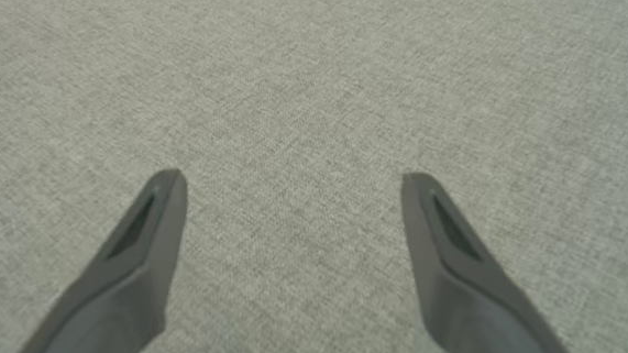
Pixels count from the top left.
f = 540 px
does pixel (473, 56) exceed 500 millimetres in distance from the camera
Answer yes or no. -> No.
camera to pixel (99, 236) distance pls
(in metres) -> 0.149 metres.
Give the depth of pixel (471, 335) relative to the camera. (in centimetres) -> 8.1 centimetres.
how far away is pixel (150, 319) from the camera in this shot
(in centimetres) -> 8.3 centimetres.
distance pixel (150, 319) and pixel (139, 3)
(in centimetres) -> 18.9 centimetres.
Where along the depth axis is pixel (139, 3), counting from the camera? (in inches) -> 9.2 inches.
